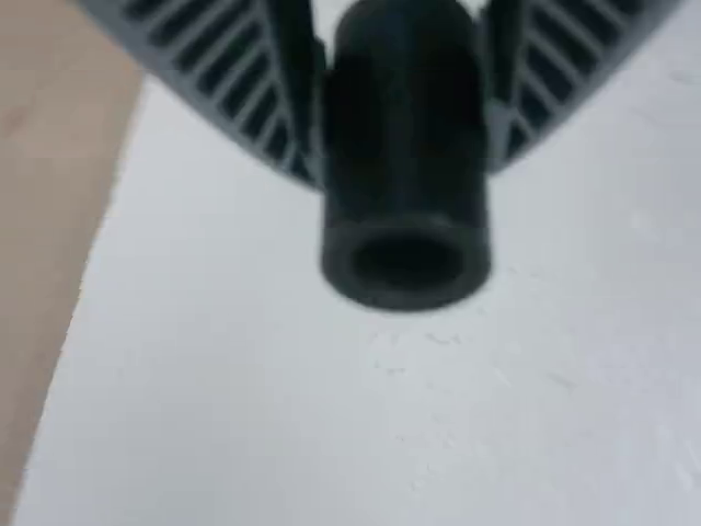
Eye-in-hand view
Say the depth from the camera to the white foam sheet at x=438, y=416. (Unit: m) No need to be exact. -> 0.31 m
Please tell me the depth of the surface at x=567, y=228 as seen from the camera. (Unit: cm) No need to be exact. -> 33 cm
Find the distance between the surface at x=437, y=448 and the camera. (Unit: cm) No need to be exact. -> 31 cm
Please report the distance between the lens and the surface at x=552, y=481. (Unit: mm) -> 316 mm
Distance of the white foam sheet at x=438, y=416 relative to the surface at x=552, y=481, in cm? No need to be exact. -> 9 cm
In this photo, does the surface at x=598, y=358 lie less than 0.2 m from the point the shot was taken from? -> no
